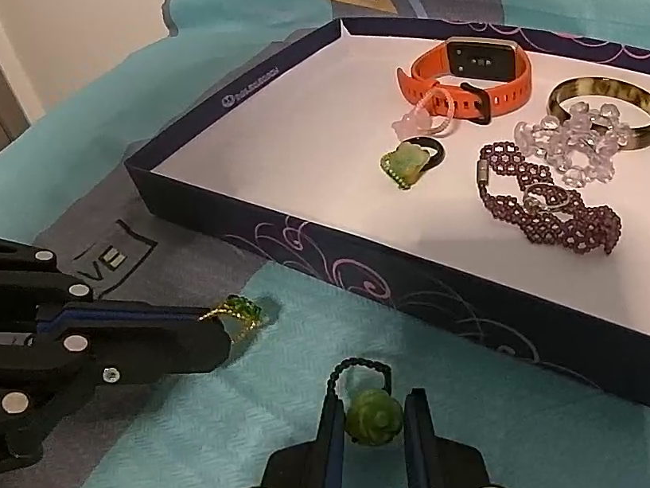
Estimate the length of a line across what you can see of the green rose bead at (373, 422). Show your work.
True size ≈ 1.5 cm
Edge pixels: (373, 389), (373, 445)
Apparent size = 445 - 389 = 56 px
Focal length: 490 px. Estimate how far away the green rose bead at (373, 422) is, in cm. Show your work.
Depth = focal length * true size / apparent size = 490 * 1.5 / 56 = 13.1 cm
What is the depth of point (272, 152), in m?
0.244
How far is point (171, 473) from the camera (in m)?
0.137
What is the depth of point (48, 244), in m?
0.239
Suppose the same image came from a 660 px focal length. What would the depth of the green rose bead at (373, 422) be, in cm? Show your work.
Depth = focal length * true size / apparent size = 660 * 1.5 / 56 = 17.7 cm
